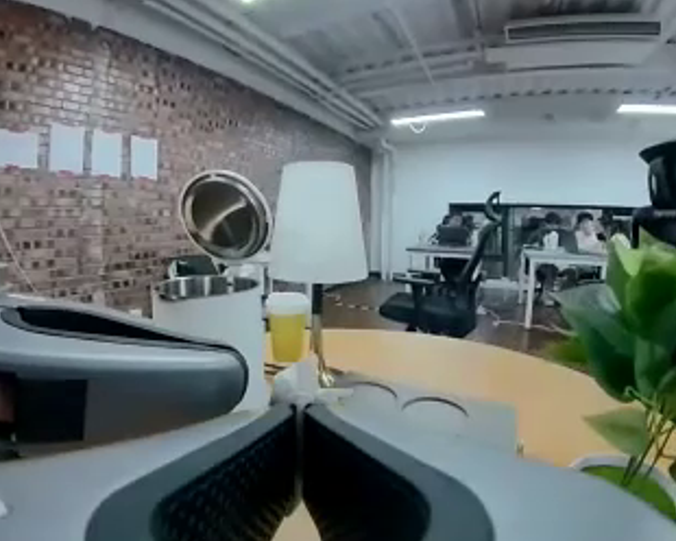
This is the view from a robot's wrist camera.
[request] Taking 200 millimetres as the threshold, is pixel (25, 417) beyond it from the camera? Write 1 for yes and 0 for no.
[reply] 0
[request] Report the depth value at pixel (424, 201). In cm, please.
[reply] 512.4 centimetres
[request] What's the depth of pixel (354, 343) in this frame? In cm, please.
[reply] 80.0 centimetres
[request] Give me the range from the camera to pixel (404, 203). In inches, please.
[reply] 206.2 inches
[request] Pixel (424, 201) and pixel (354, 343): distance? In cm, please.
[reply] 469.8 centimetres
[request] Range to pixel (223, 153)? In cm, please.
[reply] 269.4 centimetres
